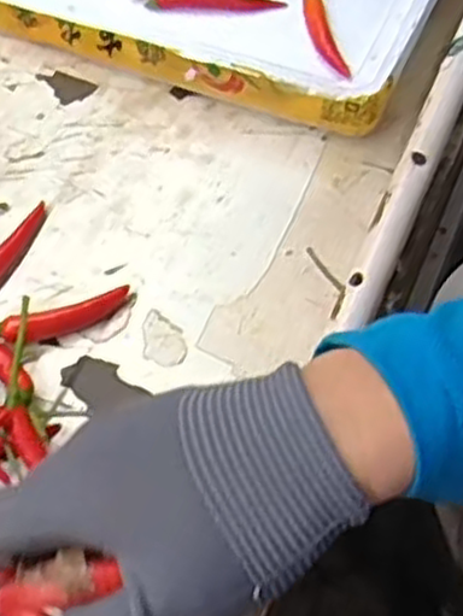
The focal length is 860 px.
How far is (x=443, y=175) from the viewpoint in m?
0.47

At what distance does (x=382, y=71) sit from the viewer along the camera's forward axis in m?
0.46

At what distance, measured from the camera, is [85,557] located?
0.26 meters

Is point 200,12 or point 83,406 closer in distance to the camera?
point 83,406

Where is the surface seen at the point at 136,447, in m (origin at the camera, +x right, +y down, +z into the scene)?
(-0.029, 0.042, 0.267)

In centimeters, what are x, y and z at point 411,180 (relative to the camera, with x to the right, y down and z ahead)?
(9.4, -6.7, 44.6)

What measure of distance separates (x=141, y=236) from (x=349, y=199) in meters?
0.11

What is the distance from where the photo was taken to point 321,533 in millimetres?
257

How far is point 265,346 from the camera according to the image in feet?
1.37

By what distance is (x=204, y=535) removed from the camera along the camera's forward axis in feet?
0.82

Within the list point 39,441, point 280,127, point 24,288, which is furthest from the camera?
point 280,127

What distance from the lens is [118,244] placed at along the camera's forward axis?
0.45 meters

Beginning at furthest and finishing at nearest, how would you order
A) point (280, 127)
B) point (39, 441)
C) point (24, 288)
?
point (280, 127) → point (24, 288) → point (39, 441)

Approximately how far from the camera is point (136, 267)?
0.44 meters

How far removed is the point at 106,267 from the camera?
442 millimetres

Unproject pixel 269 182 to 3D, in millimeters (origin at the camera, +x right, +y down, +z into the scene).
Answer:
(21, -69, 467)

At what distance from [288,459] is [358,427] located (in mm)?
26

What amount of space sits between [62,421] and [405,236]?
19.1 centimetres

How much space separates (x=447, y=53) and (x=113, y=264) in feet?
0.76

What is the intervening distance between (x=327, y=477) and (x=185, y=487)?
0.136ft

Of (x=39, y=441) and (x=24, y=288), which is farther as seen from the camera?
(x=24, y=288)
